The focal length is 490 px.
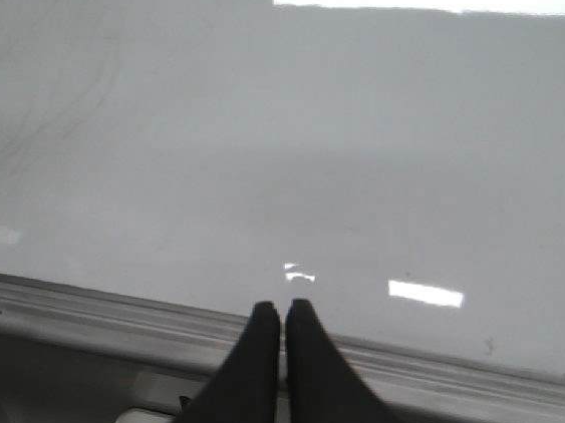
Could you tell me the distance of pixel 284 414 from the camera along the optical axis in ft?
0.316

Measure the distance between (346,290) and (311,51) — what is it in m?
0.080

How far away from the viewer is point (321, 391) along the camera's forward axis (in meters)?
0.076

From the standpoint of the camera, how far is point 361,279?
158 millimetres

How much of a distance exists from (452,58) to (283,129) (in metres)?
0.060

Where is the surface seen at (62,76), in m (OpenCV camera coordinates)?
(-0.076, -0.047, 0.170)

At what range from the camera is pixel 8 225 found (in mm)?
169

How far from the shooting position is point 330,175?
0.161 metres

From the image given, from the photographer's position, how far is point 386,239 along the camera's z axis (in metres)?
0.159

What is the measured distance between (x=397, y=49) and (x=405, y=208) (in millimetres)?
53

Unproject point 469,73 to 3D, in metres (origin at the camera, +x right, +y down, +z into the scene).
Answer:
(0.061, -0.045, 0.160)

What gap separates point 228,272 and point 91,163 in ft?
0.195

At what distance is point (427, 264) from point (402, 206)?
0.065 feet

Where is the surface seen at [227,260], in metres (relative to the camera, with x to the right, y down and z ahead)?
(-0.018, 0.016, 0.162)

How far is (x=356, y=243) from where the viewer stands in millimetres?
160

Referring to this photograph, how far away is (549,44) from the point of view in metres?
0.158

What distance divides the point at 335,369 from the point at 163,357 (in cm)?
8.9

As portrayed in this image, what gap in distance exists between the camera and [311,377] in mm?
80
